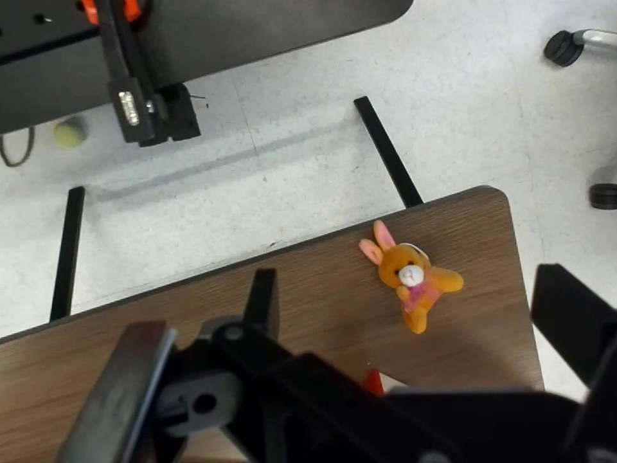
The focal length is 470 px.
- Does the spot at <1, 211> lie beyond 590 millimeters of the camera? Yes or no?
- Yes
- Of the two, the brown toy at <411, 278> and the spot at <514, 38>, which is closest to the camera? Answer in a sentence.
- In the comparison between the brown toy at <411, 278> and the spot at <514, 38>, the closer to the camera is the brown toy at <411, 278>.
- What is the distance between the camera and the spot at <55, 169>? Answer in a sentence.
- The spot at <55, 169> appears at a camera distance of 1079 millimeters.
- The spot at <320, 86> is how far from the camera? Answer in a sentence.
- The camera is separated from the spot at <320, 86> by 1083 millimeters.
